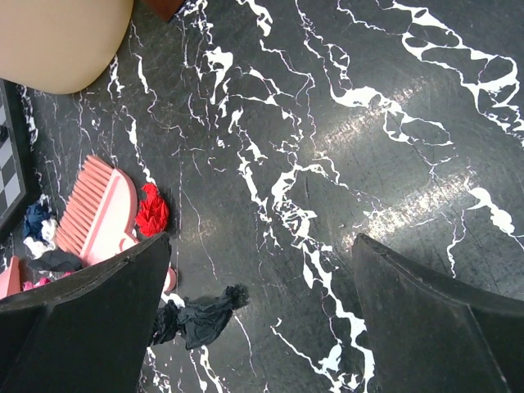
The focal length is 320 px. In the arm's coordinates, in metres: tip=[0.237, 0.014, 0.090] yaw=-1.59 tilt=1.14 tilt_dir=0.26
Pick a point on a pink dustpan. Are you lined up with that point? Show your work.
Pink dustpan: at (10, 277)
Going straight down, the gripper lands at: (323, 248)
Gap right in the image: about -0.419 m
Gap up in the image: about -0.029 m
Image right, in the arm's axes = (cos(yaw), sin(yaw)) = (cos(-1.59), sin(-1.59)) = (-0.019, -1.000)
Image up, in the arm's axes = (-sin(yaw), cos(yaw)) = (1.000, -0.019)
Move = gap right * image right + gap up * image up = -0.419 * (-0.019, -1.000) + (-0.029) * (1.000, -0.019) = (-0.021, 0.420) m
Target = tip + move = (0.237, 0.014) + (-0.021, 0.420) = (0.216, 0.434) m
Length of the move = sqrt((-0.021)^2 + 0.420^2) = 0.421 m
Lined up (within 0.02 m)? 0.421 >= 0.02, so no
